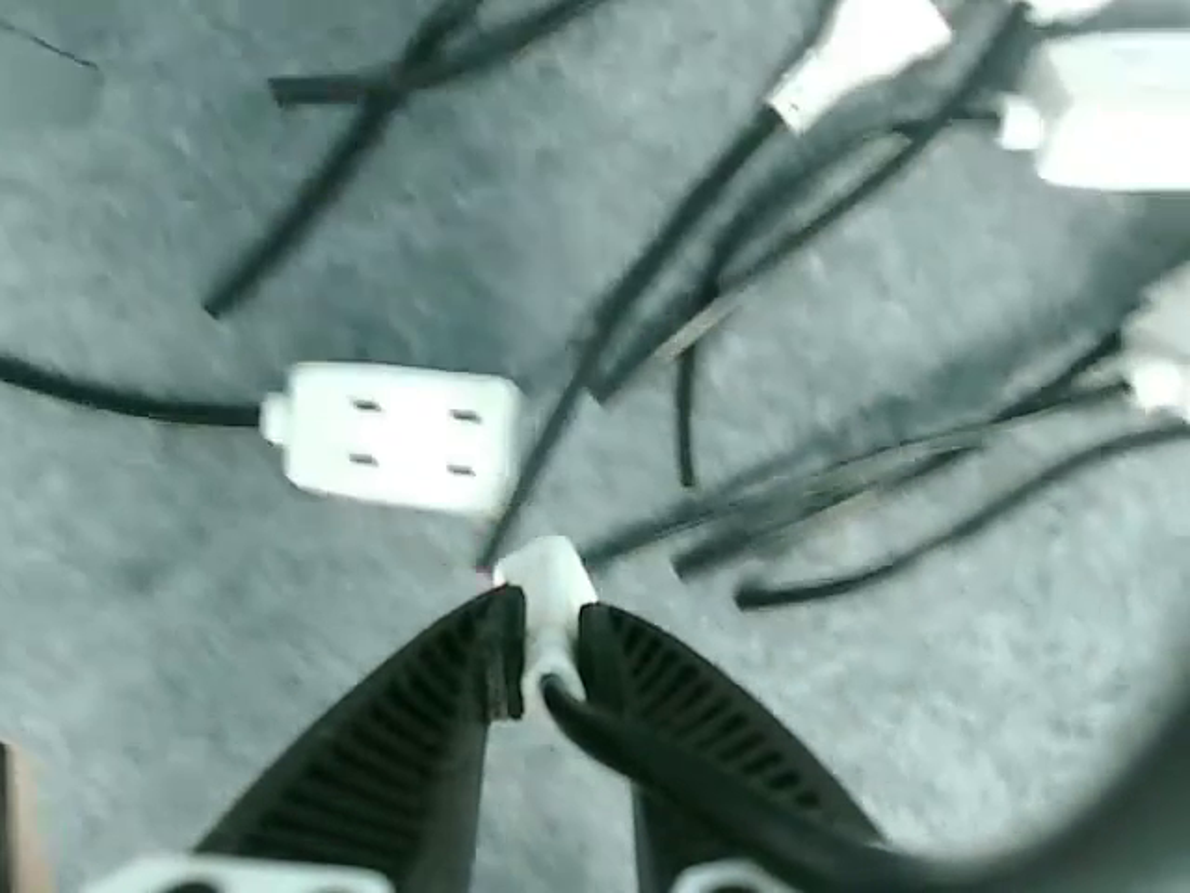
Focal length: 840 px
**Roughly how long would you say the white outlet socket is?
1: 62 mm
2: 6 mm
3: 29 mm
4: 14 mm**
1

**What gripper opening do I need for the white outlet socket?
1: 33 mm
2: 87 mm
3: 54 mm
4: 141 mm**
1

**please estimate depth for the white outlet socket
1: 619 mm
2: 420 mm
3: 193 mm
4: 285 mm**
3

